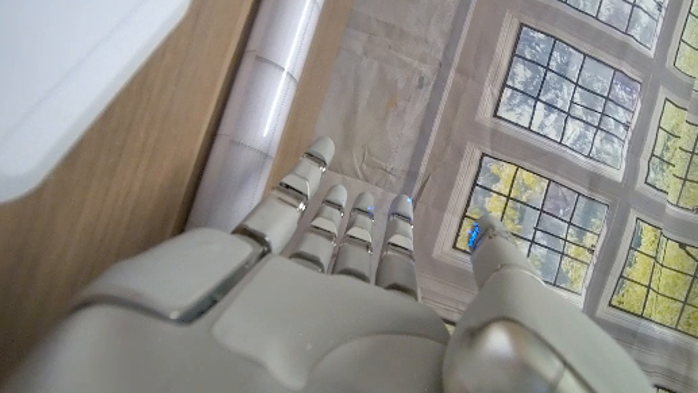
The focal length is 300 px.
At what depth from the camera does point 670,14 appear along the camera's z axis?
542 mm

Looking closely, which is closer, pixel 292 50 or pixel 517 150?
pixel 292 50

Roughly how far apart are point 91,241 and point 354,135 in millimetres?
430

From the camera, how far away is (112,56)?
0.242 feet

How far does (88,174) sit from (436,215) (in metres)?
0.464

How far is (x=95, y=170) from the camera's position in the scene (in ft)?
0.382

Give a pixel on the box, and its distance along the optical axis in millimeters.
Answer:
[45, 58], 61 millimeters

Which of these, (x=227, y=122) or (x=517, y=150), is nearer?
(x=227, y=122)

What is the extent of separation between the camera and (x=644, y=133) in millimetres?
532

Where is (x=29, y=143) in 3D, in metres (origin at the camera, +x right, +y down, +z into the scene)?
(-0.060, -0.009, 0.062)

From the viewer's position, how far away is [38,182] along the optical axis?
0.066 meters

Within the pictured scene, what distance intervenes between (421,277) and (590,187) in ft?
1.151

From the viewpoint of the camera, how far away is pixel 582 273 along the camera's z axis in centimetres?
52.0

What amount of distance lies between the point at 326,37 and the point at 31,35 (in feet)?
1.314

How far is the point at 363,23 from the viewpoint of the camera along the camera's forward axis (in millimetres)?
533

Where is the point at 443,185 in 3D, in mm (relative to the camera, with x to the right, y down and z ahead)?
(165, -17, 508)

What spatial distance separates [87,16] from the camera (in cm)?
6.7

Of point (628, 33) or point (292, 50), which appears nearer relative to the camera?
point (292, 50)
